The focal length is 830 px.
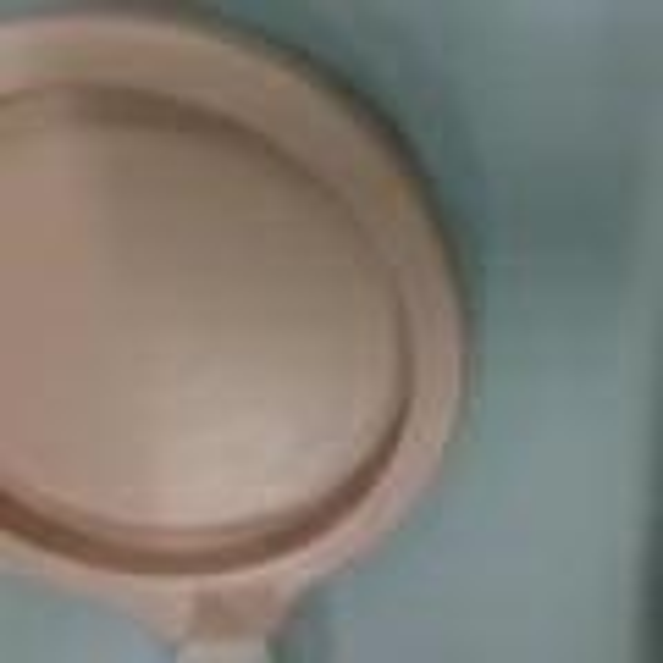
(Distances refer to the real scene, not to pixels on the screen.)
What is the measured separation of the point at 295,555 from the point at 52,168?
9.8 cm

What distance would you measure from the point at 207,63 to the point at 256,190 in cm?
3.0

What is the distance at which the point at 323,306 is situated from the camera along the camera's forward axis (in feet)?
0.58

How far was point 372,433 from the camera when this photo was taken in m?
0.19

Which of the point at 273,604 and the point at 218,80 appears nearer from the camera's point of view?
the point at 218,80

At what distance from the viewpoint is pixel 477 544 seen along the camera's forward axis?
0.689 ft

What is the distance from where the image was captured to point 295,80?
0.462ft

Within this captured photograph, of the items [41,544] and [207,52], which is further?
[41,544]

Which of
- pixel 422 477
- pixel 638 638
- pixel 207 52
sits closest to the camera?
pixel 207 52

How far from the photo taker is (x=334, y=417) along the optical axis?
191 millimetres

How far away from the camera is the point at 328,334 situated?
0.592ft

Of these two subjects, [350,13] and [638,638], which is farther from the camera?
[638,638]

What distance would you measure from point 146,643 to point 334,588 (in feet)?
0.18

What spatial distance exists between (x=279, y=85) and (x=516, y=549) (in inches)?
5.03

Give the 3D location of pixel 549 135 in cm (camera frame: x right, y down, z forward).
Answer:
(3.6, -4.3, 16.2)

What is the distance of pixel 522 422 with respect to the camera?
19.2 centimetres

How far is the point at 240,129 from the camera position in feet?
0.50

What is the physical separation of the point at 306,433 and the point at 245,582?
0.04 meters

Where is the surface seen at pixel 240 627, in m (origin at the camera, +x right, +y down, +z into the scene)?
(-0.029, 0.064, 0.204)

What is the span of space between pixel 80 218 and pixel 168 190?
20 millimetres

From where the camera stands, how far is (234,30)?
14.6cm

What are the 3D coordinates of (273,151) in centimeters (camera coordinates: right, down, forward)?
(-1.6, -3.9, 15.6)

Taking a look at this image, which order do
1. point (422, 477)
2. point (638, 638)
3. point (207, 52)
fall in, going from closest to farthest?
point (207, 52), point (422, 477), point (638, 638)
